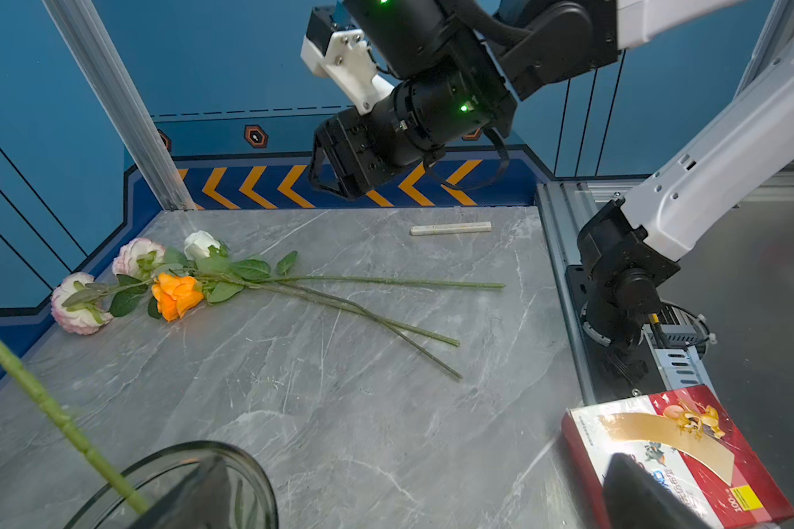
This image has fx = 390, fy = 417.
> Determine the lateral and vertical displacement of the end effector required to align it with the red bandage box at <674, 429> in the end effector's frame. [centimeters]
right by 22.9 centimeters; down by 19.1 centimeters
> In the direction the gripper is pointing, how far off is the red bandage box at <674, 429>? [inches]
6.9 inches
